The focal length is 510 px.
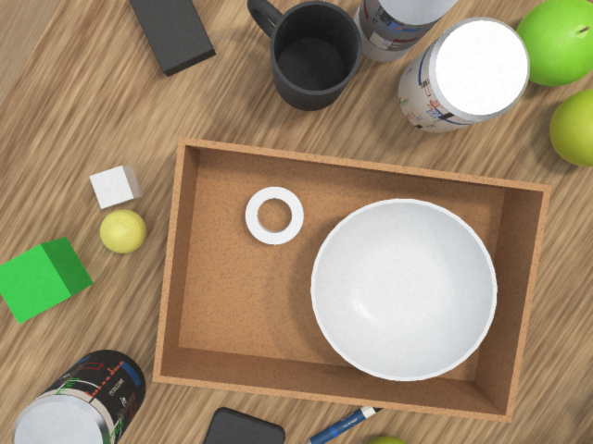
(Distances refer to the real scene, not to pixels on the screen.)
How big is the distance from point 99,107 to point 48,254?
0.464 feet

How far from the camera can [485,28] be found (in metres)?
0.36

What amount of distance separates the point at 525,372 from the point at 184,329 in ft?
1.10

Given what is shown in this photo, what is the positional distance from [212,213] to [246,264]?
58 mm

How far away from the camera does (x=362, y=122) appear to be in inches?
18.80

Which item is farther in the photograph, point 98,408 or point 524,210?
point 524,210

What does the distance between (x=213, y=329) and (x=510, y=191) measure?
0.31 metres

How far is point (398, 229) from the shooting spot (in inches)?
17.34

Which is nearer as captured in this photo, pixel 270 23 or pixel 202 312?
pixel 270 23

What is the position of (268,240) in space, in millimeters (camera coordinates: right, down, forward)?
(-26, 16, 463)

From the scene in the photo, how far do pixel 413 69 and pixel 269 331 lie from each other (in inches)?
10.63

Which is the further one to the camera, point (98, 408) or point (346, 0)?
point (346, 0)

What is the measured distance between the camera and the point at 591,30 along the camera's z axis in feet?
1.34

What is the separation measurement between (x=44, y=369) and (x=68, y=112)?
0.25 meters

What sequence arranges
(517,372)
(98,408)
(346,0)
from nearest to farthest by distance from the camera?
(98,408), (517,372), (346,0)

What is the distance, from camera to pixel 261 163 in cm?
47.6

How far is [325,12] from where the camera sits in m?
0.39

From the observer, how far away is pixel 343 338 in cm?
43.0

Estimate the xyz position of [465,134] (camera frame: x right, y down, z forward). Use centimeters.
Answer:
(15.9, -8.2, 48.1)

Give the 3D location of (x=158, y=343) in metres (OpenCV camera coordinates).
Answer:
(-0.112, 0.099, 0.415)

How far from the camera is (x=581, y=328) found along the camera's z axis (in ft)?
1.64

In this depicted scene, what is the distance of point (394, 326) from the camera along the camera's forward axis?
446 millimetres

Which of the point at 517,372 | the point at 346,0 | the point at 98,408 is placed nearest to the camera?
the point at 98,408
